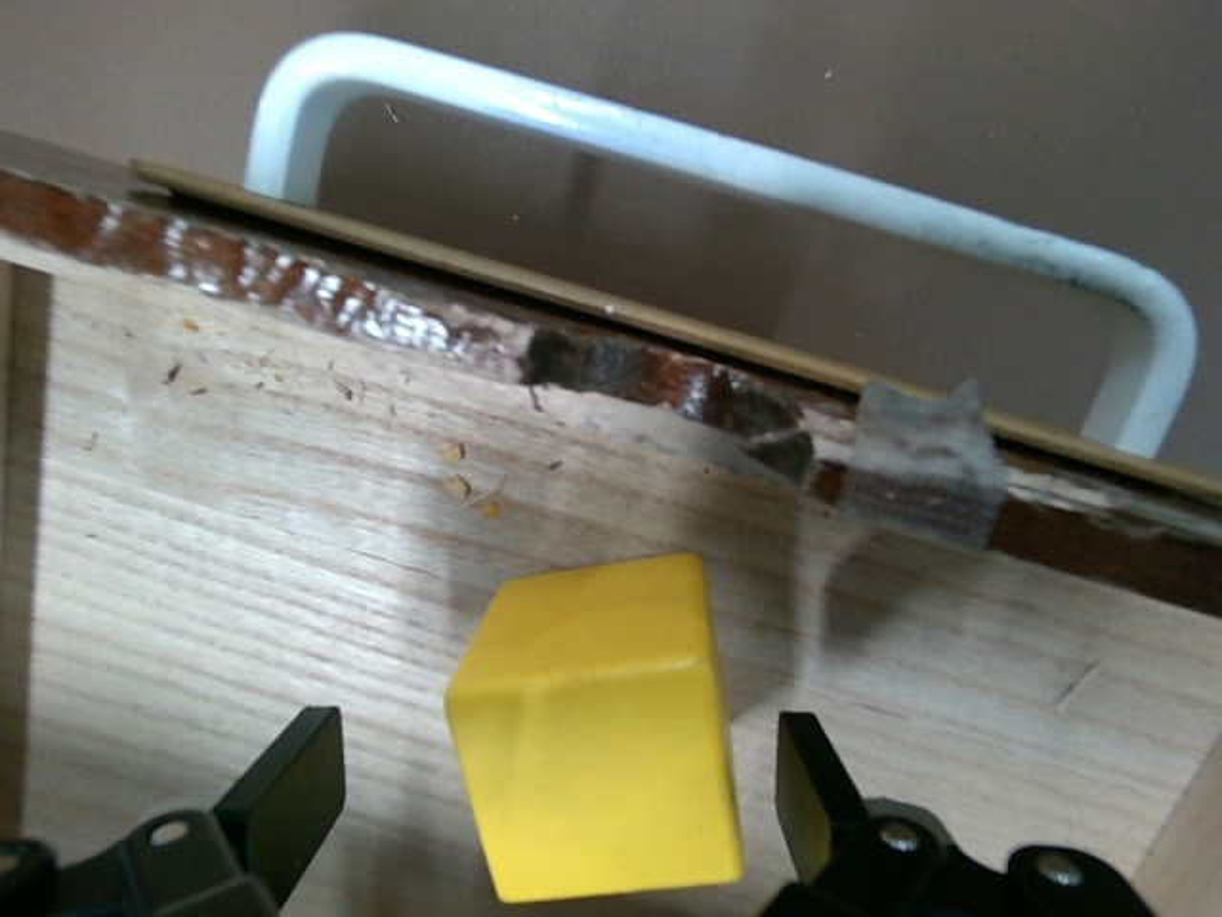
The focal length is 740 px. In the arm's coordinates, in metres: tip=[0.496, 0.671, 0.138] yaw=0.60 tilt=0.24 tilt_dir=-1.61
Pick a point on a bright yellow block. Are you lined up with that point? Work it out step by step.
Bright yellow block: at (602, 725)
Where the gripper would land: (567, 730)
Error right in the picture ~ 0.012 m
Error up in the picture ~ 0.023 m
Picture right, in the arm's axes = (cos(yaw), sin(yaw)) = (cos(0.60), sin(0.60)) = (0.825, 0.565)
Picture up, in the arm's axes = (-sin(yaw), cos(yaw)) = (-0.565, 0.825)
Move = error right * picture right + error up * picture up = 0.012 * (0.825, 0.565) + 0.023 * (-0.565, 0.825) = (-0.003, 0.026) m
Target = tip + move = (0.496, 0.671) + (-0.003, 0.026) = (0.493, 0.697) m
Distance to move = sqrt((-0.003)**2 + 0.026**2) = 0.026 m
Lined up (within 0.02 m)? 0.026 >= 0.02, so no
